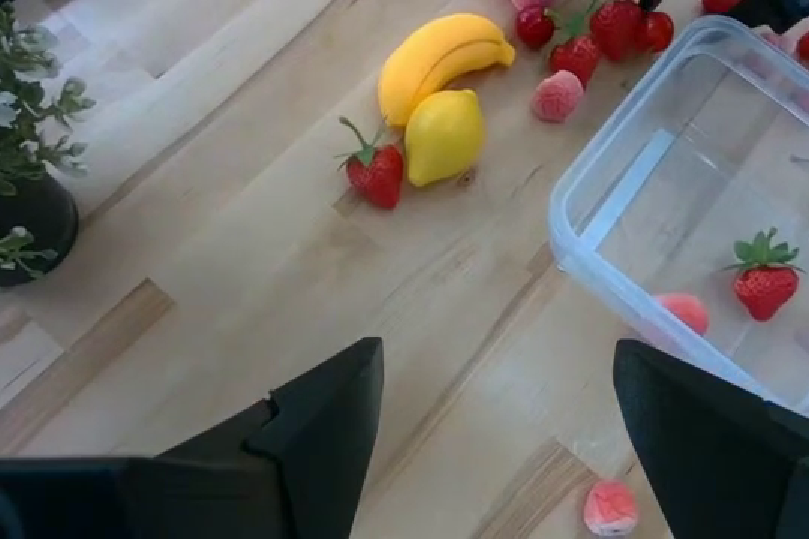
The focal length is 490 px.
Question: which way does the tupperware move in the image to get to the pink berry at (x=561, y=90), up or down?
Answer: up

Question: Direction check: does moving the red strawberry at (x=373, y=163) to the pink berry mean going left or right in the image?
Answer: right

Question: Looking at the gripper camera image, is the pink berry narrower than 2 centimetres? Write 1 for yes and 0 for no.
Answer: 0

Question: To put the tupperware where the pink berry is, should it go right or left in the photo?
Answer: left

